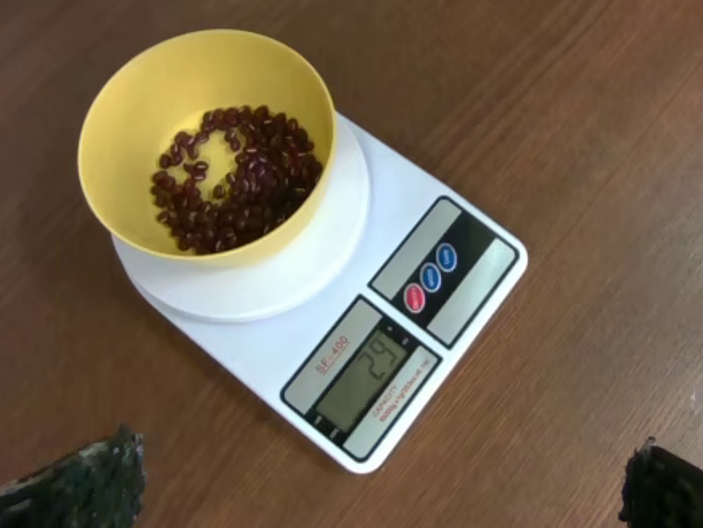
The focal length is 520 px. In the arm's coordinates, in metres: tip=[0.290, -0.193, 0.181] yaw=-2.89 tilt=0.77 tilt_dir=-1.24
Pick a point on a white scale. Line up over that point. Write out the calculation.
White scale: at (343, 324)
Where the gripper would land: (415, 459)
Error right in the picture ≈ -0.037 m
Error up in the picture ≈ 0.067 m
Picture right, in the arm's axes = (cos(yaw), sin(yaw)) = (cos(-2.89), sin(-2.89)) = (-0.969, -0.249)
Picture up, in the arm's axes = (-sin(yaw), cos(yaw)) = (0.249, -0.969)
Move = error right × picture right + error up × picture up = -0.037 × (-0.969, -0.249) + 0.067 × (0.249, -0.969) = (0.053, -0.056) m
Target = tip + move = (0.290, -0.193) + (0.053, -0.056) = (0.343, -0.249) m
Distance to move = √(0.053² + (-0.056)²) = 0.077 m
Already lined up (within 0.02 m)? 0.077 ≥ 0.02, so no
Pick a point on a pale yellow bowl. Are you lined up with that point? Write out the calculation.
Pale yellow bowl: at (221, 68)
Where the gripper would land: (415, 459)
Error right in the picture ≈ -0.098 m
Error up in the picture ≈ 0.192 m
Picture right, in the arm's axes = (cos(yaw), sin(yaw)) = (cos(-2.89), sin(-2.89)) = (-0.969, -0.249)
Picture up, in the arm's axes = (-sin(yaw), cos(yaw)) = (0.249, -0.969)
Move = error right × picture right + error up × picture up = -0.098 × (-0.969, -0.249) + 0.192 × (0.249, -0.969) = (0.143, -0.162) m
Target = tip + move = (0.290, -0.193) + (0.143, -0.162) = (0.433, -0.355) m
Distance to move = √(0.143² + (-0.162)²) = 0.216 m
Lined up (within 0.02 m)? 0.216 ≥ 0.02, so no
